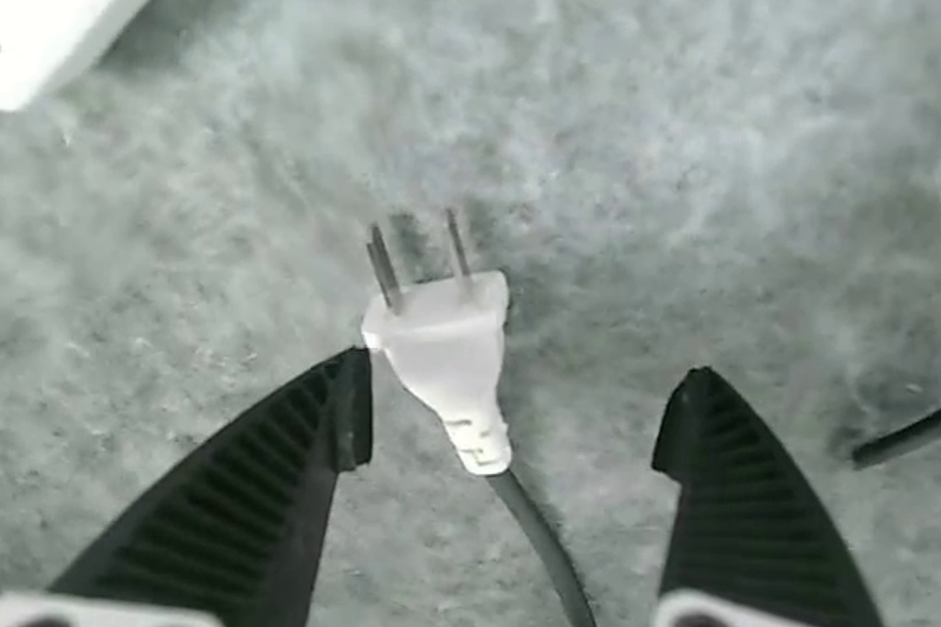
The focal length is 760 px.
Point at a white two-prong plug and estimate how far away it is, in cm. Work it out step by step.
Position in the image: (439, 330)
Edges: (367, 345), (503, 343)
Apparent span = √((503 − 367)² + (345 − 343)²) = 136 px
Actual span ≈ 2.4 cm
Depth = focal length × actual span ÷ apparent span = 760 × 2.4 ÷ 136 = 13.4 cm
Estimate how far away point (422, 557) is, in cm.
17.3
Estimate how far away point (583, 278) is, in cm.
13.3
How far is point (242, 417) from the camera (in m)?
0.106
